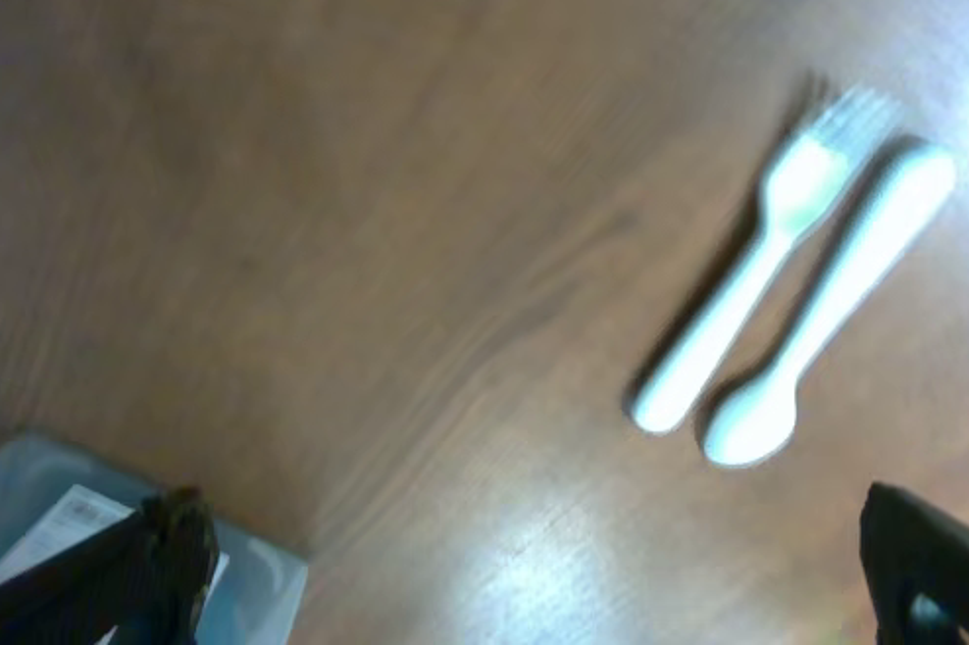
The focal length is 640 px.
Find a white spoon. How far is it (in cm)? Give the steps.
Location: (756, 416)
Endpoints: (724, 465), (943, 151)
Size in pixels = √((943 − 724)² + (465 − 151)²) = 383 px
Real size ≈ 15.5 cm
Distance from the camera = focal length × real size ÷ size in pixels = 640 × 15.5 ÷ 383 = 25.9 cm
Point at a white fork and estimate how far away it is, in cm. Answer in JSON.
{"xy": [816, 165], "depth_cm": 22.5}
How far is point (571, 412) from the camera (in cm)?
29.0
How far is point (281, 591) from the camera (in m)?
0.33
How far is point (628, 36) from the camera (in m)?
0.21
